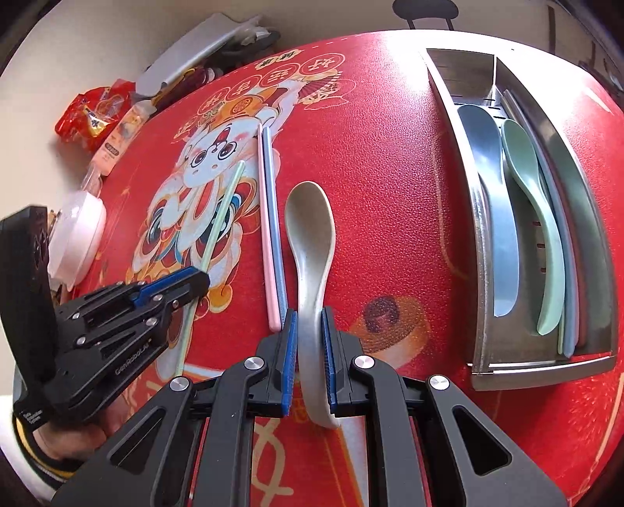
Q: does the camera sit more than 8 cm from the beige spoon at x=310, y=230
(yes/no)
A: yes
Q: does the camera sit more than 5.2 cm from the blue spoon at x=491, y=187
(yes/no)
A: yes
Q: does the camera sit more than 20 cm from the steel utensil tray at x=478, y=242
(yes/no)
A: no
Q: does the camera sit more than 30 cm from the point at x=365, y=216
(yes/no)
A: no
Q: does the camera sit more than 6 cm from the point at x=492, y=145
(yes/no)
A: yes
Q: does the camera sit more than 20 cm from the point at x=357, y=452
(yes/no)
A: no
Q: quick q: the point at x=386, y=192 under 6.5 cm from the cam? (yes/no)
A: no
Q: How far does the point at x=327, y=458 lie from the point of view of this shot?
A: approx. 10.4 cm
